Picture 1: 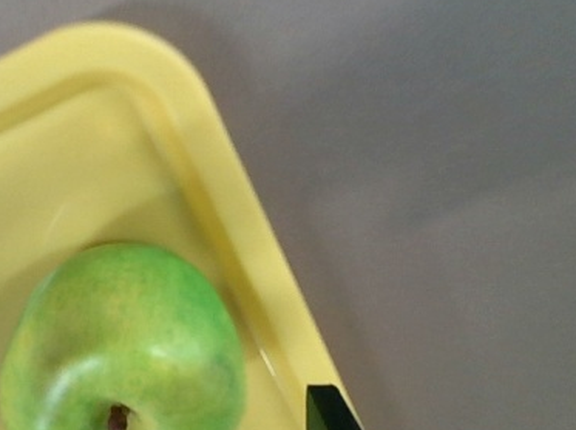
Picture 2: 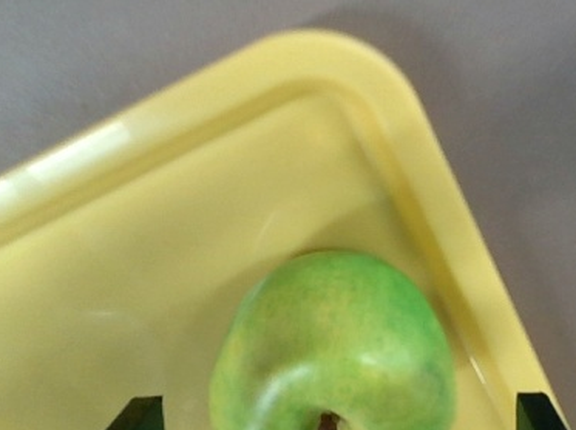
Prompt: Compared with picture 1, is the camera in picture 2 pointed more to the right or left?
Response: left

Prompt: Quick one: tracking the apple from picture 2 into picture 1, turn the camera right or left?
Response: left

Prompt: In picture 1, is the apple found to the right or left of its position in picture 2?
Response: left

